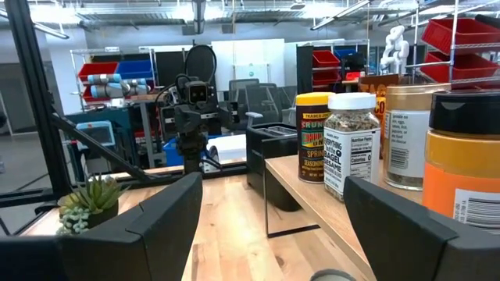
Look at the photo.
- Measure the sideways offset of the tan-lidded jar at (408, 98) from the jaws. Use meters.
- The horizontal offset in the image from the tool tip to the tan-lidded jar at (408, 98) is 0.147 m to the right.
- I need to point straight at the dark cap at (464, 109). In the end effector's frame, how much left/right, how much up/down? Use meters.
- To center the dark cap at (464, 109) on the tool axis, the gripper moves 0.101 m to the right and 0.025 m up.
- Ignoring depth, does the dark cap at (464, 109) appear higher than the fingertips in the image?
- Yes.
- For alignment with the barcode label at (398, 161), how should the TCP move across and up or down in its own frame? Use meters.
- To center the barcode label at (398, 161) on the tool axis, the gripper moves 0.148 m to the right and 0.059 m down.
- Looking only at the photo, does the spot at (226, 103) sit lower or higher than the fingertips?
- The spot at (226, 103) is higher in the photo.
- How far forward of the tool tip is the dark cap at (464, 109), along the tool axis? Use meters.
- The fingertips would draw even with the dark cap at (464, 109) after a forward move of 0.034 m.
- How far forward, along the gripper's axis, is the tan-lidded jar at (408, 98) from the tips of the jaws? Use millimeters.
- The gripper's remaining advance to be level with the tan-lidded jar at (408, 98) is 155 mm.
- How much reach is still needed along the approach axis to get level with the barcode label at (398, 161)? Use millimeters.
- Along where the gripper points, the separation between its tips and the barcode label at (398, 161) is 152 mm.
